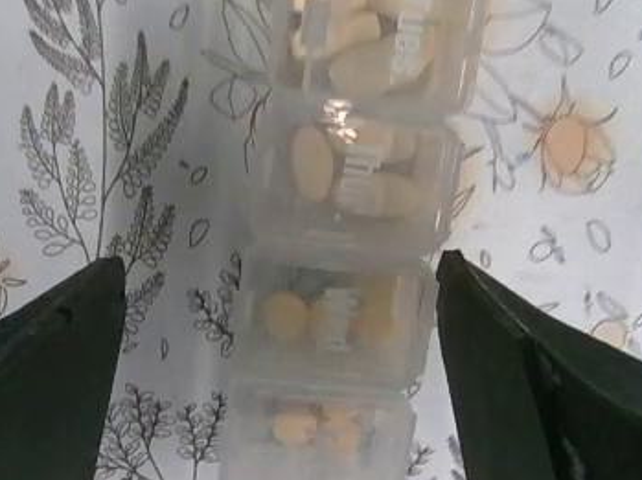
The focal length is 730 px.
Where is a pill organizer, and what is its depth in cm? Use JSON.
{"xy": [326, 447], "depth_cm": 16.8}
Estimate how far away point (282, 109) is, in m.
0.159
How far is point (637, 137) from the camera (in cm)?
16.4
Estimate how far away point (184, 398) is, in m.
0.171
